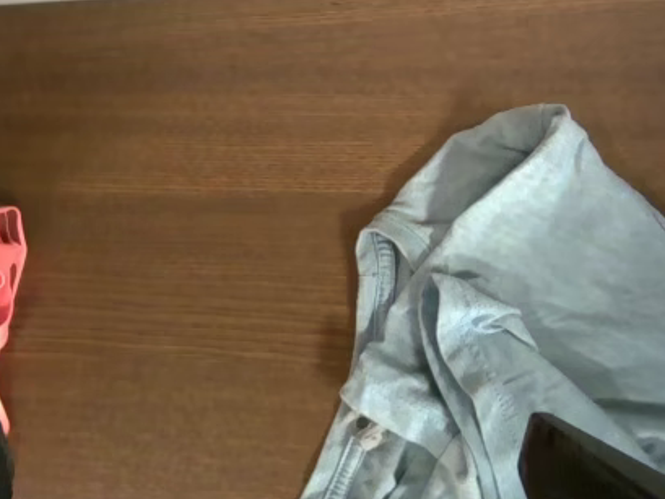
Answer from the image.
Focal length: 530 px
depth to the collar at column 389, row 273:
304 millimeters
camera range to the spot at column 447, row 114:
337 millimeters
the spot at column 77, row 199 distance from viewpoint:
327 millimeters
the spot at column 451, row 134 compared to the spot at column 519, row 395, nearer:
the spot at column 519, row 395
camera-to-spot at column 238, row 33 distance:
352 millimeters
